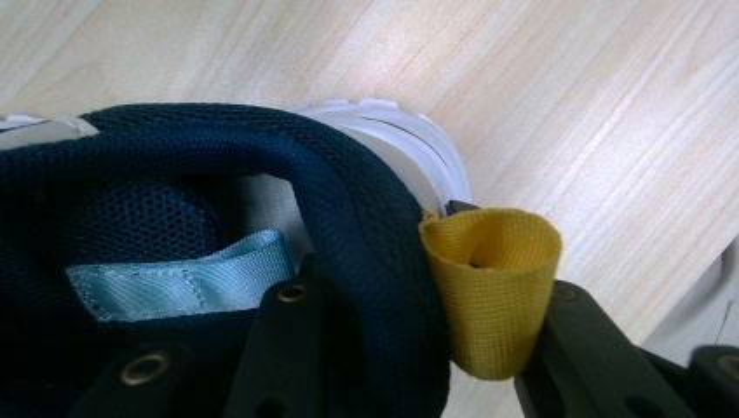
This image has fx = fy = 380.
Which lies at the greater depth: the spot at pixel [438, 140] or the spot at pixel [401, 349]? Answer in JSON. -> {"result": "spot at pixel [438, 140]"}
So how far is the spot at pixel [684, 91] from the spot at pixel [438, 140] (centimeters)? Answer in JSON. -> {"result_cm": 11.0}
Determine whether the spot at pixel [2, 166] or the spot at pixel [670, 28] is closer to the camera. Answer in JSON. -> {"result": "spot at pixel [2, 166]"}
I'm trying to tell which is farther from the camera, the spot at pixel [684, 91] or the spot at pixel [523, 359]. Answer in JSON. -> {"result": "spot at pixel [684, 91]"}
Estimate the camera's range to the spot at pixel [701, 143]. Give it in centimeters. Answer in JSON. -> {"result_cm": 16.4}
